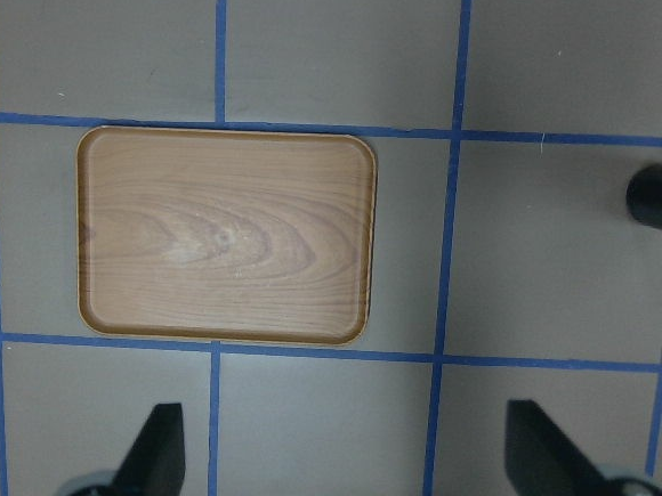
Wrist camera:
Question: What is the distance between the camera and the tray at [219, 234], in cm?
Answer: 55.8 cm, roughly.

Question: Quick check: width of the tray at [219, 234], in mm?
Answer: 221 mm

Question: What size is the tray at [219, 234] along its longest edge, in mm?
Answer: My estimate is 310 mm.

